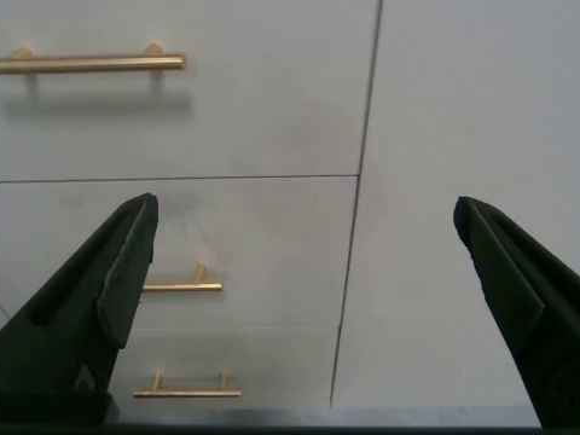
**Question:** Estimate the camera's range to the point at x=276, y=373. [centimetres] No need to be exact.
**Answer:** Estimated at 64 cm.

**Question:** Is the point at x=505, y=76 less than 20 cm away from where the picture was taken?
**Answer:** nope

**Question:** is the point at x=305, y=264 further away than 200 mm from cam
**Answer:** yep

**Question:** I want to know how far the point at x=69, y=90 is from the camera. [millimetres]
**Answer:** The camera is 300 mm from the point at x=69, y=90.

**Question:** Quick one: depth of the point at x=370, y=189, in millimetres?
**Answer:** Maybe 396 mm.

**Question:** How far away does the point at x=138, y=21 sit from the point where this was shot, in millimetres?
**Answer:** 273 mm from the camera.

